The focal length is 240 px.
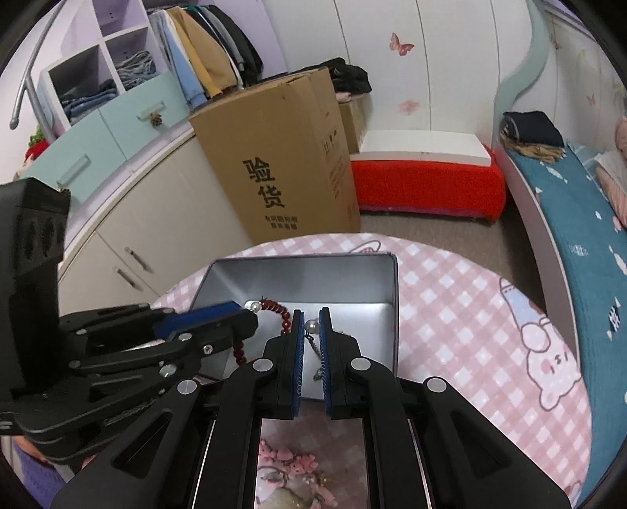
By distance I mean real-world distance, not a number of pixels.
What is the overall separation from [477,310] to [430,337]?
2.00 inches

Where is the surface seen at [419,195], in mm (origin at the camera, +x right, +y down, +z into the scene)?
(535, -317, 1057)

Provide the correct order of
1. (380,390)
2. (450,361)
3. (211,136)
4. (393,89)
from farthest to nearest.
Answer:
(393,89) → (211,136) → (450,361) → (380,390)

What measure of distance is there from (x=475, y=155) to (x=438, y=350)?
1086 millimetres

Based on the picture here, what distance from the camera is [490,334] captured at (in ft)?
0.49

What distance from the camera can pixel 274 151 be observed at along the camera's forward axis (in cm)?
71.5

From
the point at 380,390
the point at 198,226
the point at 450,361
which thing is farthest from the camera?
the point at 198,226

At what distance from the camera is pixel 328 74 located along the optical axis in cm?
70.8

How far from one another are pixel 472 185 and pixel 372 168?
1.608ft

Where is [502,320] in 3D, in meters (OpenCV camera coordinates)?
(0.165, 0.050, 0.153)

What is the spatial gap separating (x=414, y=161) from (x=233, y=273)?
1047mm

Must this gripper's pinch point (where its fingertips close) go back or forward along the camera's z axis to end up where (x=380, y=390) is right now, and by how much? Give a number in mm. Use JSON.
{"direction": "back", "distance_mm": 65}

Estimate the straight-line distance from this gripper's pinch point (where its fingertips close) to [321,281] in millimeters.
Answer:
62

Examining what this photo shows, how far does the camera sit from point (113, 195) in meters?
0.57

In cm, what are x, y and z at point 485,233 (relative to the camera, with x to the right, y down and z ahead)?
(92.0, -14.0, 101.6)

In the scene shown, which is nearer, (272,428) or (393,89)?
(272,428)

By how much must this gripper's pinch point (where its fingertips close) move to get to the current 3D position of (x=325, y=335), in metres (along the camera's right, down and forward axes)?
(0.006, -0.005, -0.031)

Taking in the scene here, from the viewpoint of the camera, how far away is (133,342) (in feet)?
0.38

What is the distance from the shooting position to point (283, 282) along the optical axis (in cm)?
19.7

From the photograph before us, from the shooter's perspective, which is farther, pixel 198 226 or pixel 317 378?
pixel 198 226

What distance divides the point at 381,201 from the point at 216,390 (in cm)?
121.6

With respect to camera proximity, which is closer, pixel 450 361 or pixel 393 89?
pixel 450 361

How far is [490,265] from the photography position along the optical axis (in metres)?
0.90

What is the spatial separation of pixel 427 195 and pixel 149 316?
1190 mm

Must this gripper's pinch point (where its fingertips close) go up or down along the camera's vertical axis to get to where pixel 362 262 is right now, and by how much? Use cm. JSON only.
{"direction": "up", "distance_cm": 3.6}

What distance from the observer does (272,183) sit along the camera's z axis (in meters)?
0.83

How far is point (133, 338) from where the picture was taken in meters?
0.11
